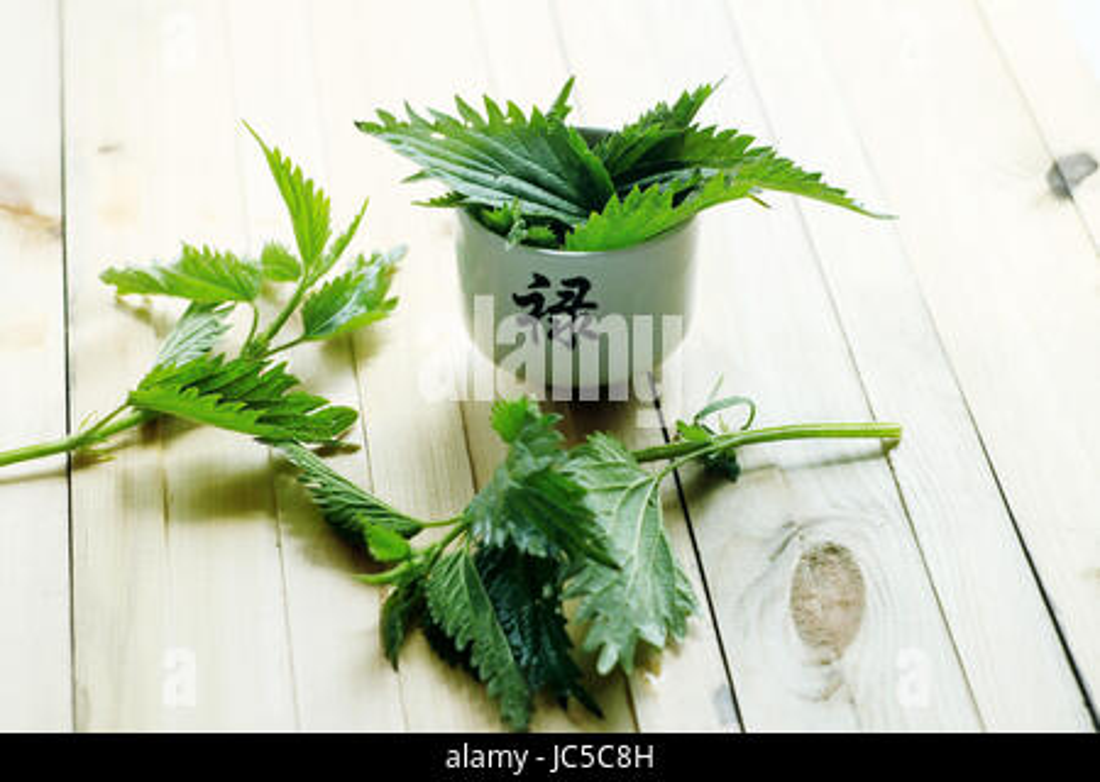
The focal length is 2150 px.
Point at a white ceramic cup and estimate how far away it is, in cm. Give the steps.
Location: (575, 306)
Endpoints: (463, 299), (690, 311)
Apparent size = sqrt((690 - 463)^2 + (311 - 299)^2) = 227 px
True size: about 6.8 cm
Distance = focal length * true size / apparent size = 2150 * 6.8 / 227 = 64.4 cm
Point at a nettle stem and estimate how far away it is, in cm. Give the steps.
Location: (768, 436)
Endpoints: (634, 453), (900, 426)
Apparent size = sqrt((900 - 634)^2 + (453 - 426)^2) = 267 px
True size: about 8.1 cm
Distance = focal length * true size / apparent size = 2150 * 8.1 / 267 = 65.2 cm
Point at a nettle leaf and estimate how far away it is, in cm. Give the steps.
Location: (693, 201)
Endpoints: (565, 238), (820, 174)
Apparent size = sqrt((820 - 565)^2 + (238 - 174)^2) = 263 px
True size: about 7.5 cm
Distance = focal length * true size / apparent size = 2150 * 7.5 / 263 = 61.3 cm
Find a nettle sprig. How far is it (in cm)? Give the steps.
Location: (546, 553)
Endpoints: (385, 602), (898, 436)
Apparent size = sqrt((898 - 385)^2 + (602 - 436)^2) = 539 px
True size: about 15.1 cm
Distance = focal length * true size / apparent size = 2150 * 15.1 / 539 = 60.2 cm
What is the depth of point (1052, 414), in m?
0.678
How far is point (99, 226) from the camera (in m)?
0.737
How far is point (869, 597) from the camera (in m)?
0.631
